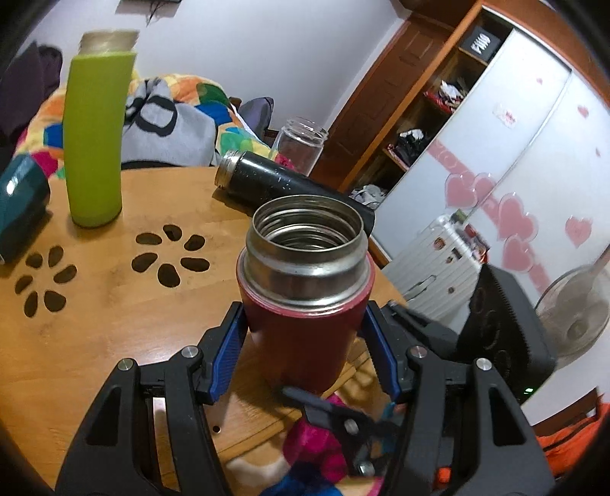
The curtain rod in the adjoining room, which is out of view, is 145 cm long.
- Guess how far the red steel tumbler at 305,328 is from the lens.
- 8.2 centimeters
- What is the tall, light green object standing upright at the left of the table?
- It is a bottle or flask.
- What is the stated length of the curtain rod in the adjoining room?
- 145 cm
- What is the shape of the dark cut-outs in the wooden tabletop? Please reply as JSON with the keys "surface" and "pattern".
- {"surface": "wooden tabletop", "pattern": "flower-like clusters of petal-shaped cut-outs"}
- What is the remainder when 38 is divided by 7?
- The remainder is 3.
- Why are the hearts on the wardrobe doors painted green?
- They are pink, not green.
